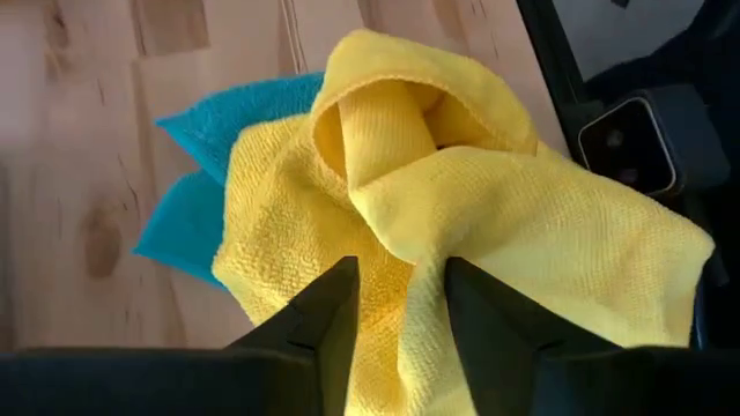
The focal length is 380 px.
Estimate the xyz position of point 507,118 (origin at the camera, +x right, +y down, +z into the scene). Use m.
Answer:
(0.046, -0.032, 0.127)

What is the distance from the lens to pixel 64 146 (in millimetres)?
192

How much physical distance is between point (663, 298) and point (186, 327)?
0.194 m

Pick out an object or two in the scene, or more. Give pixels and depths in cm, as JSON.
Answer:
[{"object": "yellow towel", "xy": [463, 186], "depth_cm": 10.7}]

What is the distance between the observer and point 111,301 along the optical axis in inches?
6.98

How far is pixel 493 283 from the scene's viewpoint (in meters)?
0.085

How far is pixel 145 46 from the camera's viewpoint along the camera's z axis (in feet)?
0.673

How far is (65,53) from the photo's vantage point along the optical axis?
202 millimetres

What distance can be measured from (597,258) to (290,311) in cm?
9.9

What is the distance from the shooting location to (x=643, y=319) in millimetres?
123

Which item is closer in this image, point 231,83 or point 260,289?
point 260,289

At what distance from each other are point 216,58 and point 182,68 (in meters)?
0.019

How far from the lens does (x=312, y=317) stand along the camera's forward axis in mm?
69

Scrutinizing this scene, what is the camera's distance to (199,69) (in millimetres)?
204

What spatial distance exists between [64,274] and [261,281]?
0.369ft

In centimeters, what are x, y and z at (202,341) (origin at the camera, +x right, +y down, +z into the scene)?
(-8.0, 6.1, 17.6)

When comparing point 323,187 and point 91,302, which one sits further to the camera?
point 91,302

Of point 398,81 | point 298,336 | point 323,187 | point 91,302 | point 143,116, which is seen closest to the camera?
point 298,336
